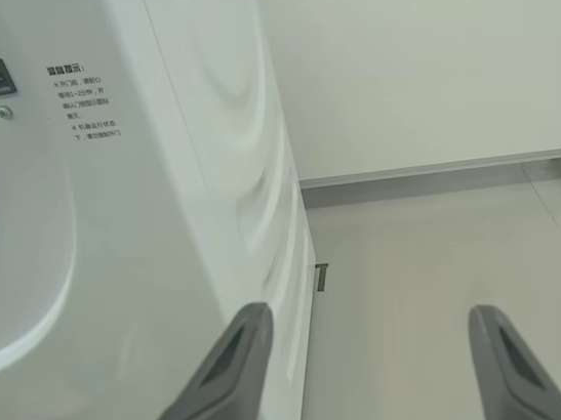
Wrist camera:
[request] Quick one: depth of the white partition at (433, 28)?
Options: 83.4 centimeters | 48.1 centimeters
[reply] 83.4 centimeters
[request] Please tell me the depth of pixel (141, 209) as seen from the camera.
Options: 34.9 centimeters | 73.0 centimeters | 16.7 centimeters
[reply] 34.9 centimeters
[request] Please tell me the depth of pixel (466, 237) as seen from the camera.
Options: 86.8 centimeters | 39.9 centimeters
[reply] 86.8 centimeters
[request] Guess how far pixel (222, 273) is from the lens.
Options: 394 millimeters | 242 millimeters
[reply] 394 millimeters
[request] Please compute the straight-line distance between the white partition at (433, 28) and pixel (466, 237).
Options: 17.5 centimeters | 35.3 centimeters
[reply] 35.3 centimeters
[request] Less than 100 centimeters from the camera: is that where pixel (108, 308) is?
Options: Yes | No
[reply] Yes
